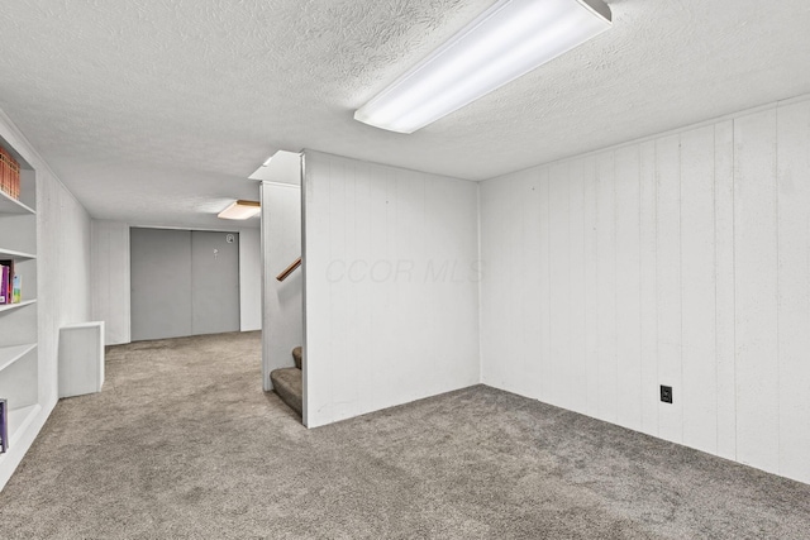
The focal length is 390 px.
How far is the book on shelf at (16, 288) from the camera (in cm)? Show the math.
Edges: (17, 274), (16, 303)
Physical size: about 20.2 cm
Size in pixels = sqrt((17 - 16)^2 + (303 - 274)^2) = 29 px
Distance from the camera = focal length * physical size / size in pixels = 390 * 20.2 / 29 = 271.7 cm
